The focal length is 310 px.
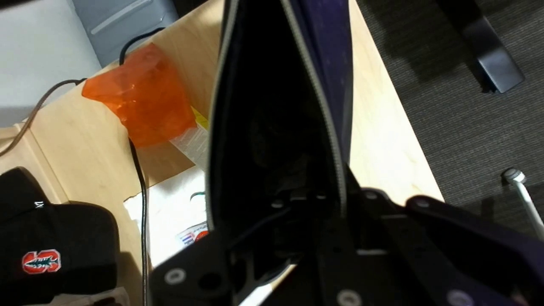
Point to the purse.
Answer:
(329, 55)

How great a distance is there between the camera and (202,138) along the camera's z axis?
0.44 m

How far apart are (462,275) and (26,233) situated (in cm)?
61.8

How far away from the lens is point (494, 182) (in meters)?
1.06

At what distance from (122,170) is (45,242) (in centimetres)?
16.7

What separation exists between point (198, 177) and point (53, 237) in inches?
10.18

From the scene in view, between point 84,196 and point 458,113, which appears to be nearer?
point 84,196

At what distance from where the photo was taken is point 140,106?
41.4 cm

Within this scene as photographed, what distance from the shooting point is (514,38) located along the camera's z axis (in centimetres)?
98.4

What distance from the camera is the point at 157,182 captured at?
1.651 ft

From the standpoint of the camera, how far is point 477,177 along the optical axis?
1.07 meters

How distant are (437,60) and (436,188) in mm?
798

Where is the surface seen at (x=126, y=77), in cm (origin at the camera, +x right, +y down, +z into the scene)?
(-19.4, -10.1, 41.3)

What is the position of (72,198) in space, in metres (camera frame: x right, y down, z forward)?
(-0.348, 0.077, 0.544)

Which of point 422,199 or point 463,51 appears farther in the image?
point 463,51

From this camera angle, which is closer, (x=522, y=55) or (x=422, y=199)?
(x=422, y=199)

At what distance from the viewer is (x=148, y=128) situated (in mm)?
421

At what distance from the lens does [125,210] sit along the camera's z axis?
52.6 centimetres
